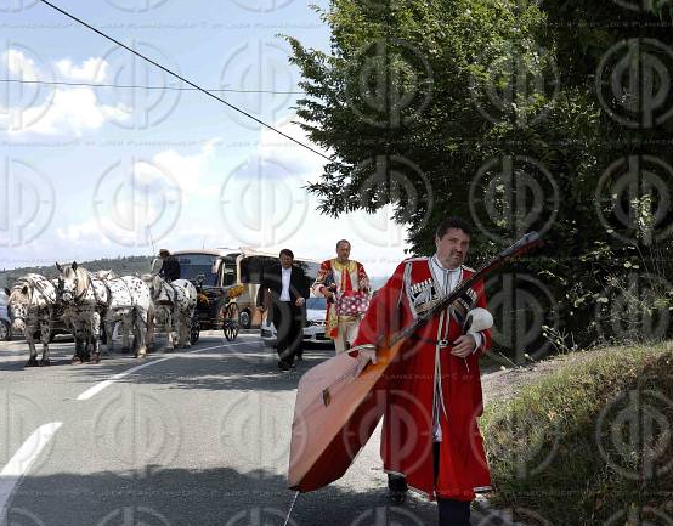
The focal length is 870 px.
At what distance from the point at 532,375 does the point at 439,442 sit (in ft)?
19.0

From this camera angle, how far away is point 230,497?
6.14 meters

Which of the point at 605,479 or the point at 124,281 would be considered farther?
the point at 124,281

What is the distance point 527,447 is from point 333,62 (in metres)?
12.8

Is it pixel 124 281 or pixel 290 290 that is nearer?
pixel 290 290

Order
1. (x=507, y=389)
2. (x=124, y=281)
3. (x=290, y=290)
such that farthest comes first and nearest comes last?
(x=124, y=281) → (x=290, y=290) → (x=507, y=389)

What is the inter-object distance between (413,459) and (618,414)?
248 cm

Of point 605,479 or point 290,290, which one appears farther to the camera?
point 290,290

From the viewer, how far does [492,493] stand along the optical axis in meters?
6.17

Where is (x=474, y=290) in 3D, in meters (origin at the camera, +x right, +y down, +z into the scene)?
(0.88, 0.18, 5.57)

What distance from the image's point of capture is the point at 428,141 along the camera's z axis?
50.0 feet

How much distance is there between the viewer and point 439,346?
533cm

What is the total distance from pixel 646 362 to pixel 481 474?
3.93 meters

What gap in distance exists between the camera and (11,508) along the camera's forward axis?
579cm

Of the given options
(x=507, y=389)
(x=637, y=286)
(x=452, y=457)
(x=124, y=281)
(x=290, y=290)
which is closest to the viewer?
(x=452, y=457)

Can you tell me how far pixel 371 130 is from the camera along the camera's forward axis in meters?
16.0

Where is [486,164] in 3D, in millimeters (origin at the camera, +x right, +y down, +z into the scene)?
(2405, -1577, 14020)

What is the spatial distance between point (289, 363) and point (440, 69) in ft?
18.8

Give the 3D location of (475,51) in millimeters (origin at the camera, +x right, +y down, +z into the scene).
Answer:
(2321, -3527, 14612)

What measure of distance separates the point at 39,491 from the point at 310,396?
84.5 inches

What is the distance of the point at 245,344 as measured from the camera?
2399 centimetres

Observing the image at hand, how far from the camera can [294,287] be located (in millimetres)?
15183

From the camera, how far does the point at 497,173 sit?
13.7 meters
